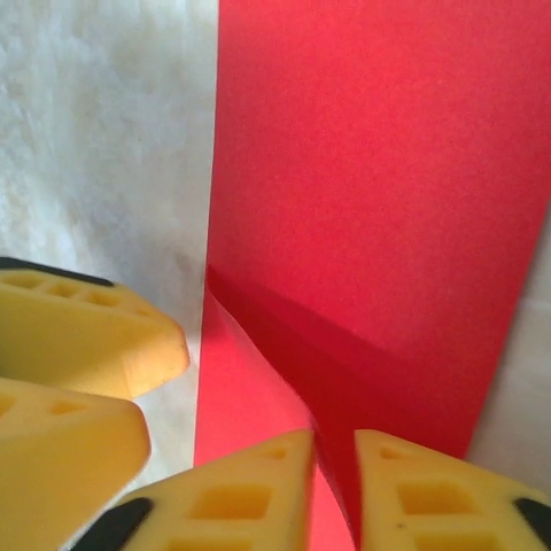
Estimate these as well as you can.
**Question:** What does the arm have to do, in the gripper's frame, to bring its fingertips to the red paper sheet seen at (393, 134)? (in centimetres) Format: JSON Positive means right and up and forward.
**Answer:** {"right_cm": 1.1, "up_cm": 5.9, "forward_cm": 2.5}

